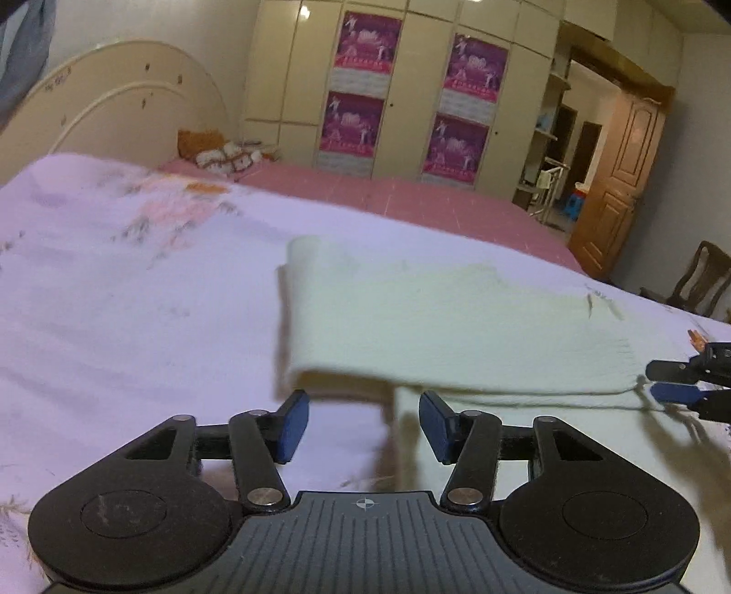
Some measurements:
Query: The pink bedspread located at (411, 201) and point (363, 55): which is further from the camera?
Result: point (363, 55)
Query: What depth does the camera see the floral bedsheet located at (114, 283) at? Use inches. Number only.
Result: 7.5
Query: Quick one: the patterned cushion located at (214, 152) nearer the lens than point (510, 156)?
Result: yes
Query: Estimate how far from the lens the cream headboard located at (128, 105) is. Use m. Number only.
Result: 0.907
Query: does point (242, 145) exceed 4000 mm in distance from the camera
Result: no
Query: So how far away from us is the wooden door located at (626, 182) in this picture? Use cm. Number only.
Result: 224.9
